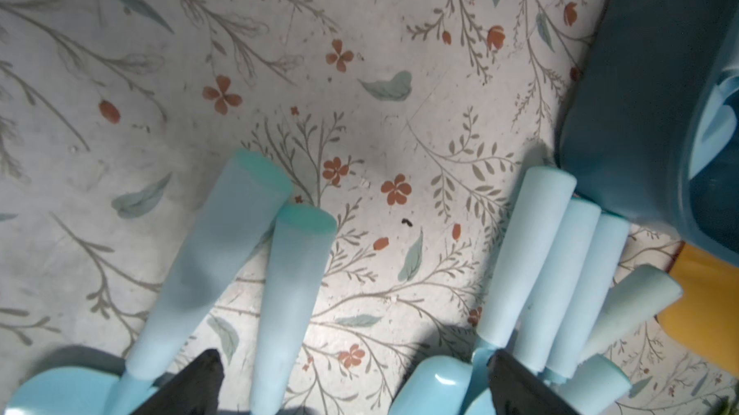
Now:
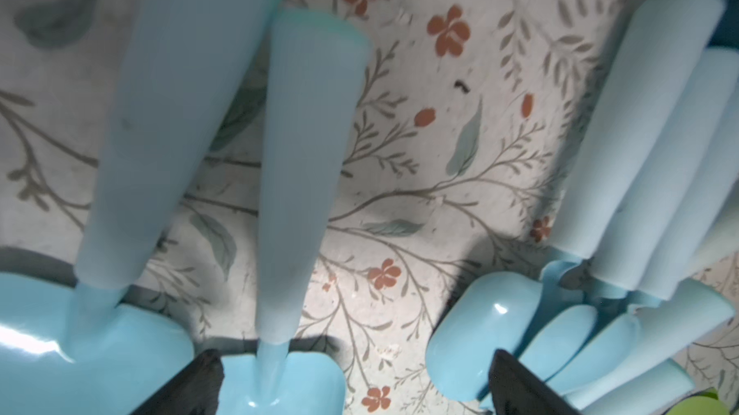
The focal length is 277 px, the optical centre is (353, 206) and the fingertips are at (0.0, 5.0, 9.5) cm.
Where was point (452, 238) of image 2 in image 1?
[405, 326]
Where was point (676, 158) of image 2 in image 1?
[561, 274]
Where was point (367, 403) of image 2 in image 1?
out of view
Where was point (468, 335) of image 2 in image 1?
[418, 405]
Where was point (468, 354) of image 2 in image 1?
out of view
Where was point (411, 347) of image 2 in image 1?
[374, 414]
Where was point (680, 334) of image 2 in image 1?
[591, 404]
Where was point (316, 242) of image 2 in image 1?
[298, 339]
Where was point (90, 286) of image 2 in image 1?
[134, 376]
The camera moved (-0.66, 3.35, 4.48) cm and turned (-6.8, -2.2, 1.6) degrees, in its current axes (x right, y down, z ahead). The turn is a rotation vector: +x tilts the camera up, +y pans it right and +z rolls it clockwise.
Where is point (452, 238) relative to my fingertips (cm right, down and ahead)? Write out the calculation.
In image 1: (405, 326)
Lens distortion: small, but non-square pixels can throw off triangulation
Depth by eye ≈ 13.2 cm
Right of the camera = (x - centre x) × depth / focal length = (452 - 353) × 13.2 / 277 = 4.7 cm
Down from the camera = (y - centre y) × depth / focal length = (238 - 206) × 13.2 / 277 = 1.5 cm
From the fingertips = (right, down, depth) - fingertips = (4.7, 1.5, 13.2) - (0.0, 5.0, 9.5) = (4.7, -3.5, 3.7) cm
Would closing now pinch that exact spot? no
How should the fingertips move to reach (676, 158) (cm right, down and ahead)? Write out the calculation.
In image 1: (561, 274)
Lens distortion: small
With the camera's turn undone = (561, 274) rotated by (6.8, 2.2, -1.6) degrees = (575, 236)
Parallax in x = 575 - 676 = -101 px
Pixels from centre = 575 - 353 = 222 px
Depth = (focal length × move right - pixels from centre × move ahead) / parallax = (277 × (-0.66) - 222 × 4.48) / (-101) = (-182.82 - 994.56) / (-101) = -1177.38 / (-101) = 11.7 cm
Right of the camera = (x - centre x) × depth / focal length = (676 - 353) × 11.7 / 277 = 13.6 cm
Down from the camera = (y - centre y) × depth / focal length = (158 - 206) × 11.7 / 277 = -2.0 cm
From the fingertips = (right, down, depth) - fingertips = (13.6, -2.0, 11.7) - (0.0, 5.0, 9.5) = (13.6, -7.0, 2.2) cm
Would closing now pinch that exact spot? no
